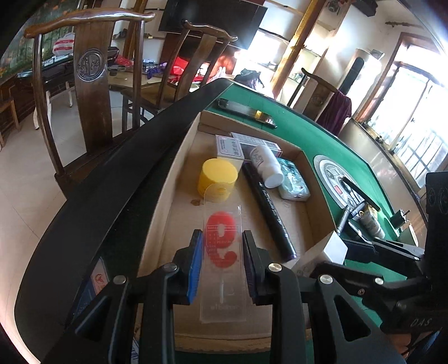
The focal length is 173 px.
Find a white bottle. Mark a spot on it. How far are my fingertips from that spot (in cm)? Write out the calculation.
Where the fingertips would meet: pixel (222, 234), depth: about 13.1 cm
White bottle: pixel (266, 165), depth: about 21.8 cm
Forward = object depth - fingertip depth = 21.8 - 13.1 = 8.7 cm
Right of the fingertips: about 5.7 cm
Down from the fingertips: about -6.6 cm
Total distance = sqrt(forward^2 + right^2 + down^2) = sqrt(8.7^2 + 5.7^2 + (-6.6)^2) = 12.3 cm
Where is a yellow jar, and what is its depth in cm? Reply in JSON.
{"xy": [218, 179], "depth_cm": 16.7}
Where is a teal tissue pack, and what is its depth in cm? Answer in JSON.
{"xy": [293, 182], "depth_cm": 23.1}
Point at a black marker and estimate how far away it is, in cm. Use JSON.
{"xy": [268, 210], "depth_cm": 19.0}
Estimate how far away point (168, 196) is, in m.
0.152
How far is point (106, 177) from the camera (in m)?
0.159
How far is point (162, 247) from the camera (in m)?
0.139
